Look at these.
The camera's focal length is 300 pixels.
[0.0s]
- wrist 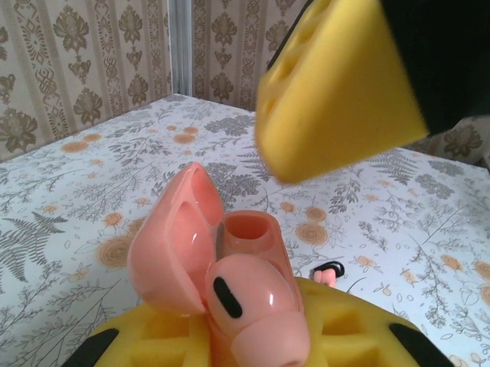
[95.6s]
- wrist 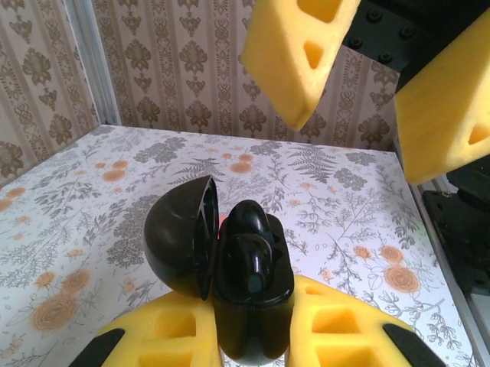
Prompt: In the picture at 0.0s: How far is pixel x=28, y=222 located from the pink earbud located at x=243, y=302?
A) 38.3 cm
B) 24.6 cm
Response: A

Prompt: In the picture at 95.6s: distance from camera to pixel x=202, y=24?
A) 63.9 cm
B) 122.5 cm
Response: A

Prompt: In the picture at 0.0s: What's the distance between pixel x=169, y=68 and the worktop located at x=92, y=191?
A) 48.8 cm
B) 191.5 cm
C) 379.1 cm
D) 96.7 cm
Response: A

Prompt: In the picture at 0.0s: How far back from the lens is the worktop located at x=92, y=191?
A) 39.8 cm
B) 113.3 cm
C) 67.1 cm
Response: A

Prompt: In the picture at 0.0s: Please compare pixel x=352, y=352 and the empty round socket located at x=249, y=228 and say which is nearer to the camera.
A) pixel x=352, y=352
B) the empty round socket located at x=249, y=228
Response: A

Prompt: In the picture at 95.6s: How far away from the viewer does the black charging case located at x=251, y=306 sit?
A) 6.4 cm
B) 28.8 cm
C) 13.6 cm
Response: A

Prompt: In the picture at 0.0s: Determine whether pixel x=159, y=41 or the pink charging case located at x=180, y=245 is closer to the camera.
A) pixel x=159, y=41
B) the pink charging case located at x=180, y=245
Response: B

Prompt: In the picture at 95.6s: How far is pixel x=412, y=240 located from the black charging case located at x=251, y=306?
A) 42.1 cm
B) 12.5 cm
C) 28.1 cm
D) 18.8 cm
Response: A

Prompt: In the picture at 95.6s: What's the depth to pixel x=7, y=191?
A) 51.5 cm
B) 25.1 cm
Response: A

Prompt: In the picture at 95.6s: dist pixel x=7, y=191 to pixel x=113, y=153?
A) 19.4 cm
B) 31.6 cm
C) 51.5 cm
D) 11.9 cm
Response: A

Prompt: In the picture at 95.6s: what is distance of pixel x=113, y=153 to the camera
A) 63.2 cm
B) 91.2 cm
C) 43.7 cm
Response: A

